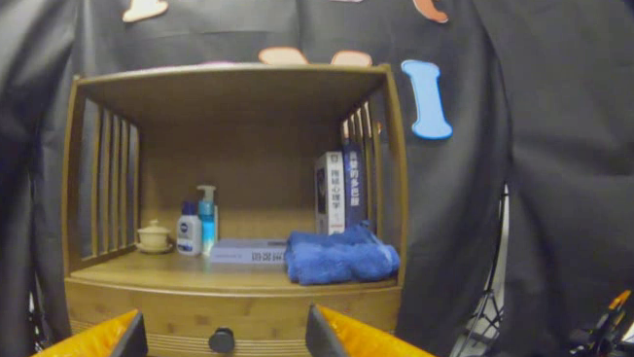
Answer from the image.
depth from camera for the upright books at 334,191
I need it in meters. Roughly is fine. Its depth is about 0.66 m.
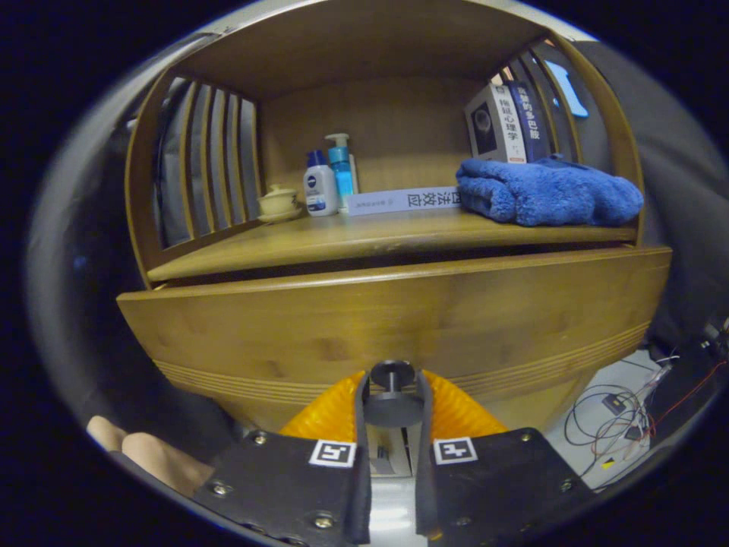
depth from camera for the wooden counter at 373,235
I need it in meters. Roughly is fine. Its depth is about 0.18 m.
